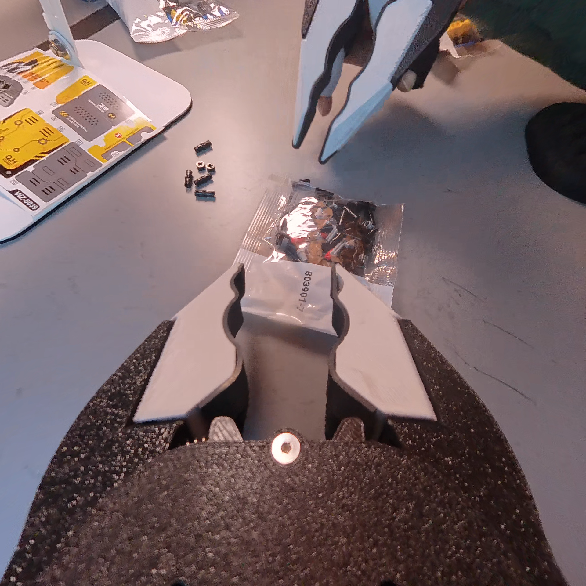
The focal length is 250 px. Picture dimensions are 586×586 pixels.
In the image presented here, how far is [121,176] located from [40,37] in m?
0.234

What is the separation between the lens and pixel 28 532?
0.380 feet

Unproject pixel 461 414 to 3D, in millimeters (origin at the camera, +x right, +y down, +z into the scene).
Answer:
(43, 31, 63)

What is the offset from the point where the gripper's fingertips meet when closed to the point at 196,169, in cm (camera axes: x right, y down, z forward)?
(-8.6, -9.5, 6.5)

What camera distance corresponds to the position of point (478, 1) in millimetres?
208

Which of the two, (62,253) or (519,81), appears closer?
(62,253)

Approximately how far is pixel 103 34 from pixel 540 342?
1.724 feet

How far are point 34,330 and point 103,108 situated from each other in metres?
0.200

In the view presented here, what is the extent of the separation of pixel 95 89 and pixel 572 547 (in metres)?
0.473

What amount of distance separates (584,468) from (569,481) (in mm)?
14

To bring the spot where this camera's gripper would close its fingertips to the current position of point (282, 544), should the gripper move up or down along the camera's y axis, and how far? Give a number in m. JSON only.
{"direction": "down", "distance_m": 0.055}

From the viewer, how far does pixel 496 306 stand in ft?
0.610

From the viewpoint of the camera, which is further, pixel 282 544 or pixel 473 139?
pixel 473 139

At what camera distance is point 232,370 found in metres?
0.074

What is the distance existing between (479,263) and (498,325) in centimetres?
5.1

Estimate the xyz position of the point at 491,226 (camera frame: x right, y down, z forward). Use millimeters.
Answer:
(173, -58, 214)

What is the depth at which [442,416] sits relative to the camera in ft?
0.205

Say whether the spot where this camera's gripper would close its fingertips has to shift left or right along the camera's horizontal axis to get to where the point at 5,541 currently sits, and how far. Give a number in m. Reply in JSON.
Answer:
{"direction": "left", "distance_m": 0.141}

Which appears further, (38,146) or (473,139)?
(473,139)

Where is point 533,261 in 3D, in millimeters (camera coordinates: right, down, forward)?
(199, -26, 203)

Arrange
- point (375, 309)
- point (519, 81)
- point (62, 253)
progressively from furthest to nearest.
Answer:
point (519, 81)
point (62, 253)
point (375, 309)

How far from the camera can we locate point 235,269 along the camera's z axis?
0.126 m

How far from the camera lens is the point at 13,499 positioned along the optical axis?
4.98 inches

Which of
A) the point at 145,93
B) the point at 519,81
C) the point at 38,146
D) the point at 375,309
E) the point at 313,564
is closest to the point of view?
the point at 313,564

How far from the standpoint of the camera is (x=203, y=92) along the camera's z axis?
25.5 centimetres

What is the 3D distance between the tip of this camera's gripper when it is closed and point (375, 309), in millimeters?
66

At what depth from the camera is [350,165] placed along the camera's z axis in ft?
0.757
